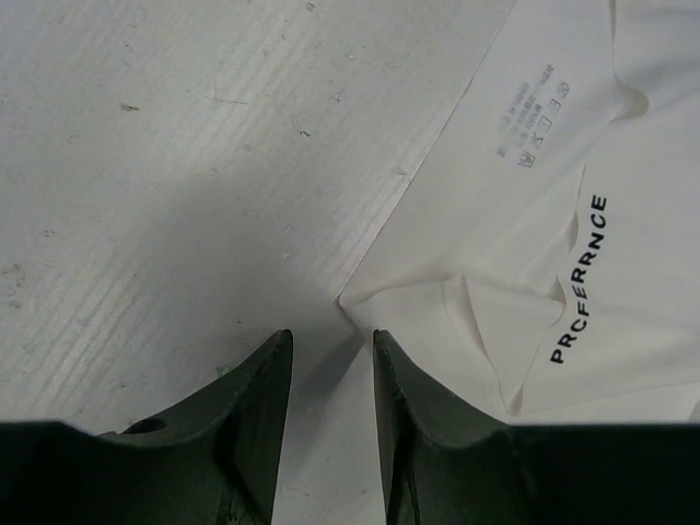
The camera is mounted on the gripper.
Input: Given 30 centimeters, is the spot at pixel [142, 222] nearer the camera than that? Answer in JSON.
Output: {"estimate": true}
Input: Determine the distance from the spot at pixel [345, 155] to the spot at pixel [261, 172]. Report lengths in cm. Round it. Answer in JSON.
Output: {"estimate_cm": 3}
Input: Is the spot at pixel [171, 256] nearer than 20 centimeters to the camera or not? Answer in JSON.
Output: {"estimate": true}
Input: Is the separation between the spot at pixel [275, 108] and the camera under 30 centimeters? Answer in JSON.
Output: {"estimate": true}
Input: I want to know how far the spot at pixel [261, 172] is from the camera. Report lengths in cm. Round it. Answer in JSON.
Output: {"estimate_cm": 14}
